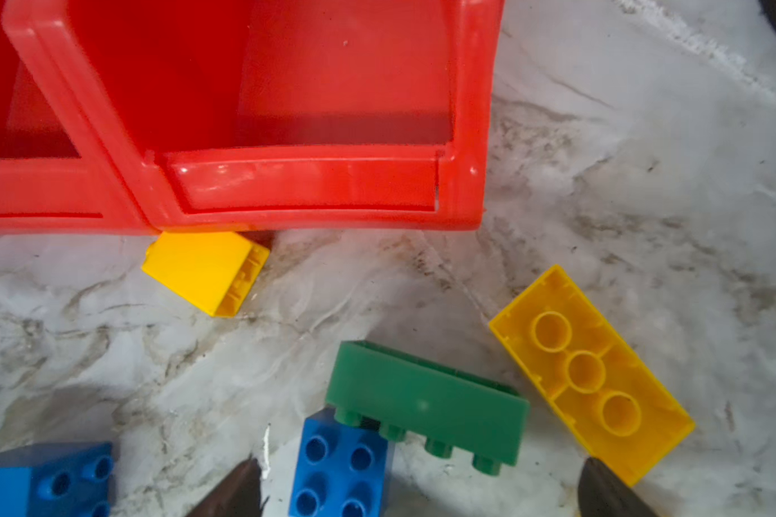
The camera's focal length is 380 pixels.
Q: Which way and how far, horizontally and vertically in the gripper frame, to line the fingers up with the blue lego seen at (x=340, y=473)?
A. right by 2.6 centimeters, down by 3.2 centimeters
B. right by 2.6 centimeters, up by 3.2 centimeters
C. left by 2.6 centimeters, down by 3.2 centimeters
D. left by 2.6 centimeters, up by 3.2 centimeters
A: C. left by 2.6 centimeters, down by 3.2 centimeters
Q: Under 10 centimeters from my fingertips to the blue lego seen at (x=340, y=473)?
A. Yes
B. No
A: A. Yes
